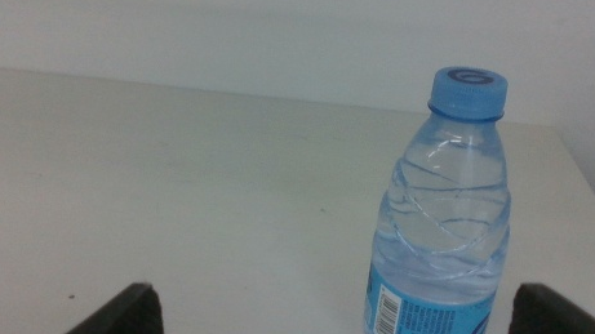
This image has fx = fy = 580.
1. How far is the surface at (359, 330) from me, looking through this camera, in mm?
About 340 millimetres.
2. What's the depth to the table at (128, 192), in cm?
It's 46 centimetres away.
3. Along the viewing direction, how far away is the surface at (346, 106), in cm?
It's about 66 centimetres away.
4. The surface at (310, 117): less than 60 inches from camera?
Yes.
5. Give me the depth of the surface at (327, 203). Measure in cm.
Estimated at 47 centimetres.
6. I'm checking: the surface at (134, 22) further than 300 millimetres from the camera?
Yes.
